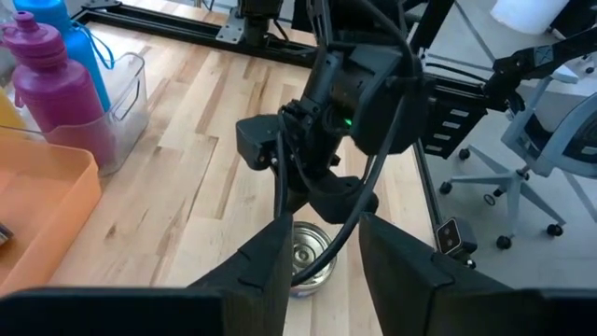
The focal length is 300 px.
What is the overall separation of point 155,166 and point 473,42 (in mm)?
3733

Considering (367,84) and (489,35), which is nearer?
(367,84)

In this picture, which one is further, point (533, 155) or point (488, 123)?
point (488, 123)

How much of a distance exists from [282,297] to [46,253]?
34.9cm

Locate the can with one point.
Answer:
(311, 257)

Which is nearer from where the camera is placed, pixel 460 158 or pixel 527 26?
pixel 460 158

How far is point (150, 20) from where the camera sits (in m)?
0.69

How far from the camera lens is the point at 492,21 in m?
3.78

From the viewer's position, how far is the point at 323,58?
26.4cm

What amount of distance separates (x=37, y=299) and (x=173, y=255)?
0.37 meters

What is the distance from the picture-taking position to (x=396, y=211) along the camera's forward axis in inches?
18.99

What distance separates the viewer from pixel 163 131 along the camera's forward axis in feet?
1.63

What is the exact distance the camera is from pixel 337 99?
0.854 feet

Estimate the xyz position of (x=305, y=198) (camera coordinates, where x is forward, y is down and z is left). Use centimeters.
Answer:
(34.0, 3.1, -0.5)

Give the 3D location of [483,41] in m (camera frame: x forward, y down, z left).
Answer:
(3.301, -1.426, -2.015)

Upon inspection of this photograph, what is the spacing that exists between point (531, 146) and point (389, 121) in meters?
1.42

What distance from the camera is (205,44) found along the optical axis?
0.68 meters

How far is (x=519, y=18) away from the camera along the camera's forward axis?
3.59 meters
